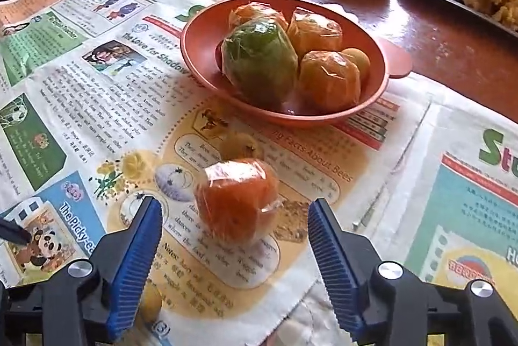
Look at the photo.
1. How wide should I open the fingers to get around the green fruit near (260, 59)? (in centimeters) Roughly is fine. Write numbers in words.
five centimetres
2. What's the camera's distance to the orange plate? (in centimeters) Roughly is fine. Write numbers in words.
twenty-six centimetres
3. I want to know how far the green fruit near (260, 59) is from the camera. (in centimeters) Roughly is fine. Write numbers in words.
eighteen centimetres
